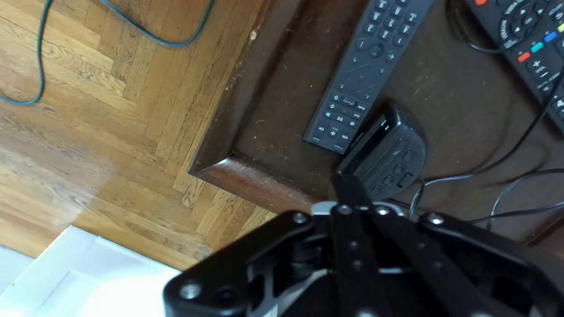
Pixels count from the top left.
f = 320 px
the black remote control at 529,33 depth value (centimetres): 25.1
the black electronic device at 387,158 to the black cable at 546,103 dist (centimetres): 13.8
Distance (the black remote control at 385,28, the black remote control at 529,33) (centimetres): 10.9
